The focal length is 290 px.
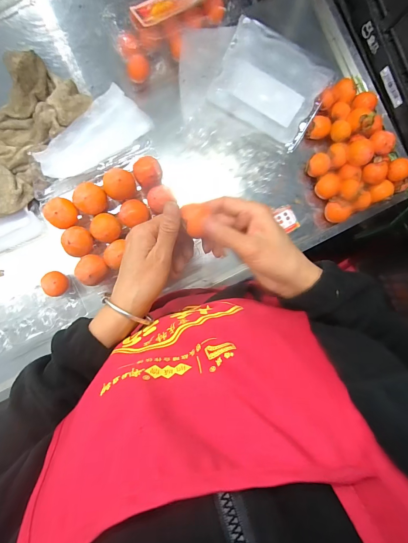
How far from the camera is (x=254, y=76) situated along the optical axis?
52.7cm

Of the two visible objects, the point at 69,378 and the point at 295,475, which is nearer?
the point at 295,475

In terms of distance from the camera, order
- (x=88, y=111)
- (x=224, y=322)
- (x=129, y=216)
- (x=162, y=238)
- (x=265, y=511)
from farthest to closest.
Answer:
(x=88, y=111)
(x=129, y=216)
(x=162, y=238)
(x=224, y=322)
(x=265, y=511)

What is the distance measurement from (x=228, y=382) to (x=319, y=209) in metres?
0.45

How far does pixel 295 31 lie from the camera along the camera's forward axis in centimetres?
65.7

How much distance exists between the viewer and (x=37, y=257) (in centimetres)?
54.2

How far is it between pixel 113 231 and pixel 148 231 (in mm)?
122

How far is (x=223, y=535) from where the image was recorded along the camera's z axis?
13.9 centimetres

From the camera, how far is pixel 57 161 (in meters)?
0.49

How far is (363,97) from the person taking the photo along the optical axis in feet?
1.91

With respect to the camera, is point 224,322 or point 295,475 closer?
point 295,475

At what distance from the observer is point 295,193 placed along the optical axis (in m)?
0.56

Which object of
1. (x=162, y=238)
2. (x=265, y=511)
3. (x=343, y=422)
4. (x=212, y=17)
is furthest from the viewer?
(x=212, y=17)

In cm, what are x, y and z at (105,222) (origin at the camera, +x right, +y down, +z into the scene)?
(-14.2, -7.0, 41.3)

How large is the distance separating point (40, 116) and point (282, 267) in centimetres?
48.7

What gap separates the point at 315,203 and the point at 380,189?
13.8 centimetres

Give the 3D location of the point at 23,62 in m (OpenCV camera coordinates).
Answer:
(-0.329, -0.381, 0.524)

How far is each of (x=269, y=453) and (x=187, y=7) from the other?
2.296ft

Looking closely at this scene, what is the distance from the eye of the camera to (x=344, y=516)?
0.439 feet

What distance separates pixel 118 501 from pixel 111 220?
34.8cm

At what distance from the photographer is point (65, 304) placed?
21.61 inches

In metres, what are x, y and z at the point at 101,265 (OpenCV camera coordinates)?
(-0.147, -0.009, 0.413)

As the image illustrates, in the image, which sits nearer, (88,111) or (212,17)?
(88,111)
